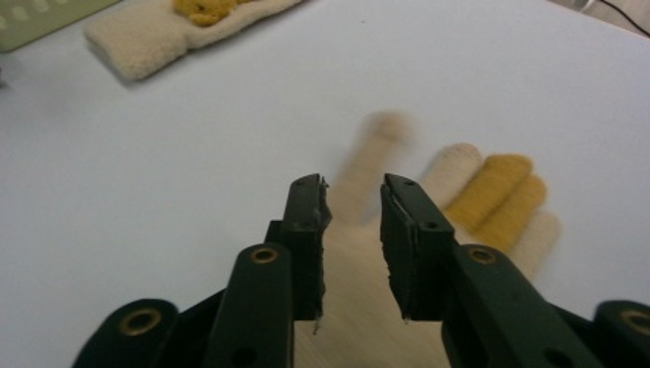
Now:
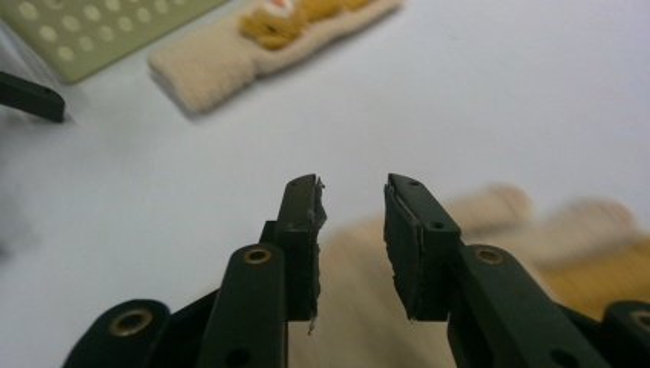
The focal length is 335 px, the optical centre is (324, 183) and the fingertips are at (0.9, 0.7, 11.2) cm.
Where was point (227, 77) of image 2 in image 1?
[160, 49]
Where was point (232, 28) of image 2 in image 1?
[164, 5]
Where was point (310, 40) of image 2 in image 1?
[237, 19]
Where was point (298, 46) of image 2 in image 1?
[226, 24]
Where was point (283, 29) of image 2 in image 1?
[211, 8]
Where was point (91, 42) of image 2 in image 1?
[25, 12]
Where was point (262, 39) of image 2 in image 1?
[193, 16]
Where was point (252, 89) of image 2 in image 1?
[184, 61]
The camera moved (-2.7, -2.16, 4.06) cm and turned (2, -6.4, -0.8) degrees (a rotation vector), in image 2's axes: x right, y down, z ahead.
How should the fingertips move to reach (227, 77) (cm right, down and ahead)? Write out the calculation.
Match in image 1: (160, 49)
Lens distortion: small, but the point shifts too little to triangulate reliably
Depth ≈ 20.8 cm
Right of the camera = (x - centre x) * depth / focal length = (227 - 324) * 20.8 / 335 = -6.0 cm
Down from the camera = (y - centre y) * depth / focal length = (77 - 183) * 20.8 / 335 = -6.6 cm
From the fingertips = (right, down, depth) - fingertips = (-6.0, -6.6, 20.8) - (0.9, 0.7, 11.2) = (-6.9, -7.3, 9.6) cm
Would the fingertips close on that exact spot? no
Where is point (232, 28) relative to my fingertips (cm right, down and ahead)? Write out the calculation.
Match in image 1: (164, 5)
Lens distortion: small
Corrected for the turn = (164, 5) rotated by (-2, 6.4, 0.8) degrees = (212, 25)
Parallax in x = 212 - 232 = -20 px
Pixels from centre = 212 - 324 = -112 px
Depth = (focal length * move right - pixels from centre * move ahead) / parallax = (335 * (-2.7) - (-112) * 4.06) / (-20) = (-904.5 - (-454.72)) / (-20) = -449.78 / (-20) = 22.5 cm
Right of the camera = (x - centre x) * depth / focal length = (232 - 324) * 22.5 / 335 = -6.2 cm
Down from the camera = (y - centre y) * depth / focal length = (28 - 183) * 22.5 / 335 = -10.4 cm
From the fingertips = (right, down, depth) - fingertips = (-6.2, -10.4, 22.5) - (0.9, 0.7, 11.2) = (-7.1, -11.1, 11.3) cm
Would the fingertips close on that exact spot? no
